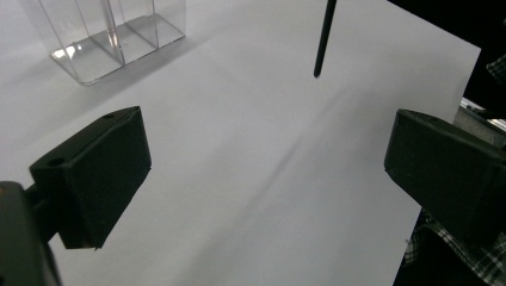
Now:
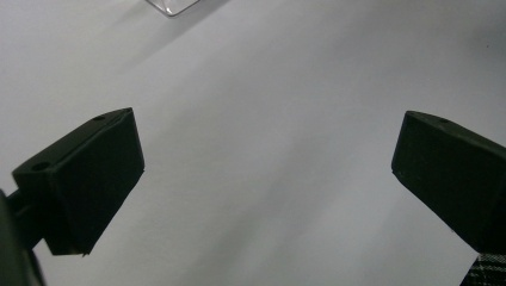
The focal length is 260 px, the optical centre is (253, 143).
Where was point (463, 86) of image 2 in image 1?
[357, 182]
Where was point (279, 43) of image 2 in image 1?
[202, 128]
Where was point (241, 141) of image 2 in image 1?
[156, 244]
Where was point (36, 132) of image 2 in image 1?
out of view
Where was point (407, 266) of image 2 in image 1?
out of view
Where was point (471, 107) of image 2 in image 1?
[363, 203]
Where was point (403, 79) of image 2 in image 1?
[312, 173]
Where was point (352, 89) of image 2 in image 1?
[268, 183]
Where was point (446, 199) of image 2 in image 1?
on the gripper
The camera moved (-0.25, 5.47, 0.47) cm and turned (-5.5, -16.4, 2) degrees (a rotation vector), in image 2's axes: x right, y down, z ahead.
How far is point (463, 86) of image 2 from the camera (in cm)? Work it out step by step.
Same point in image 1: (357, 182)
Lens distortion: small
Corrected for the turn = (357, 182) rotated by (5.5, 16.4, -2) degrees = (457, 156)
Parallax in y = 156 − 86 = 70 px
Pixels from centre = 156 − 143 = 13 px
Depth = (focal length × move down − pixels from centre × move ahead) / parallax = (260 × 5.47 − 13 × 0.47) / 70 = (1422.2 − 6.11) / 70 = 1416.09 / 70 = 20.2 cm
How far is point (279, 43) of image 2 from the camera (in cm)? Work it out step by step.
Same point in image 1: (202, 128)
Lens distortion: small
Corrected for the turn = (202, 128) rotated by (5.5, 16.4, -2) degrees = (276, 103)
Parallax in y = 103 − 43 = 60 px
Pixels from centre = 103 − 143 = -40 px
Depth = (focal length × move down − pixels from centre × move ahead) / parallax = (260 × 5.47 − (-40) × 0.47) / 60 = (1422.2 − (-18.8)) / 60 = 1441 / 60 = 24.0 cm
